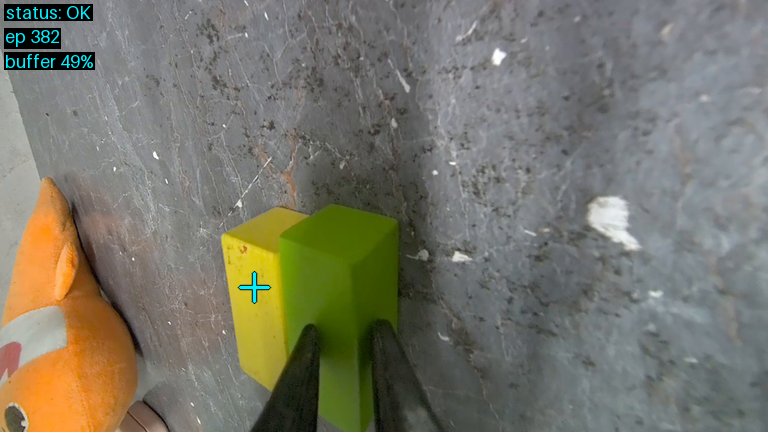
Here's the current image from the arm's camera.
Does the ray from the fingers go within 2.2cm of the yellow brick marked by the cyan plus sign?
No.
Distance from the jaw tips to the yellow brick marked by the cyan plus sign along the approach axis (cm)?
Looking down the gripper's axis, the fingertips are behind the yellow brick marked by the cyan plus sign by 1.7cm.
